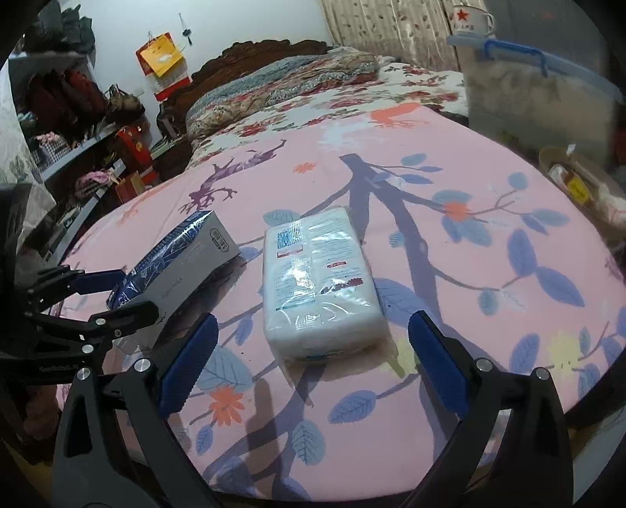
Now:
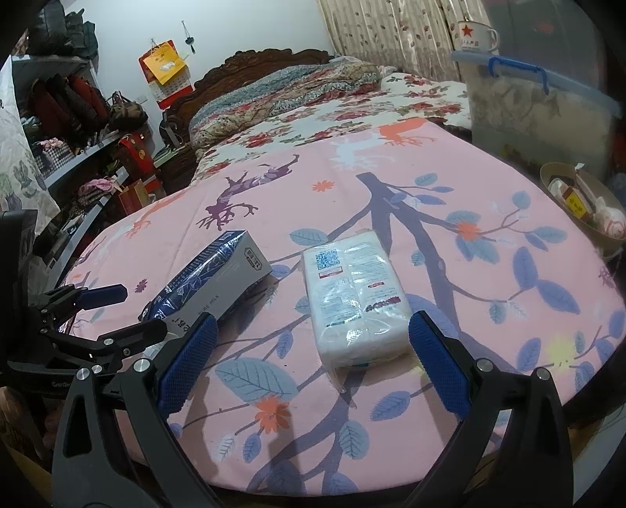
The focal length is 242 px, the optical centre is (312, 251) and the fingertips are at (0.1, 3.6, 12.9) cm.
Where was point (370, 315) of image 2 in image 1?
[325, 299]
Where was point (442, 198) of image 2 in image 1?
[430, 178]
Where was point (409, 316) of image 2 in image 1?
[372, 303]
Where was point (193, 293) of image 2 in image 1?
[156, 275]
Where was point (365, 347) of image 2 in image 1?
[319, 337]
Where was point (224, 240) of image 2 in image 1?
[191, 221]
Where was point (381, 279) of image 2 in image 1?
[344, 258]
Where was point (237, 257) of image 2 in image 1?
[202, 238]
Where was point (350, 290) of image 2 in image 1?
[307, 270]
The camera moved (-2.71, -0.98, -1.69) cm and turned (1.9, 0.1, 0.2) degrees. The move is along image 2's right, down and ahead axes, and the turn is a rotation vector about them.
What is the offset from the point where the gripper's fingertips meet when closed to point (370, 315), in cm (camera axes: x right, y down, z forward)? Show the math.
Same point in image 1: (325, 299)
Lens distortion: small
With the camera's turn undone = (325, 299) rotated by (-1.9, -0.1, -0.2) degrees = (325, 307)
Disparity in x = 325 - 370 = -45 px
Pixels from centre = 325 - 312 = 13 px
Depth = (focal length * move right - pixels from centre * move ahead) / disparity = (242 * (-2.71) - 13 * (-1.69)) / (-45) = (-655.82 - (-21.97)) / (-45) = -633.85 / (-45) = 14.1 cm
Right of the camera ~ 3.5 cm
Down from the camera ~ 4.0 cm
Offset = (right, down, depth) - fingertips = (3.5, 4.0, 14.1) - (0.1, 3.6, 12.9) = (3.4, 0.4, 1.2) cm
Between the fingers? maybe
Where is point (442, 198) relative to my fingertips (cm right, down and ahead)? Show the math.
Same point in image 1: (430, 178)
Lens distortion: too large to triangulate
Depth ~ 24.6 cm
Right of the camera ~ 15.0 cm
Down from the camera ~ -6.1 cm
Offset = (right, down, depth) - fingertips = (15.0, -6.1, 24.6) - (0.1, 3.6, 12.9) = (14.9, -9.7, 11.7) cm
Between the fingers? no
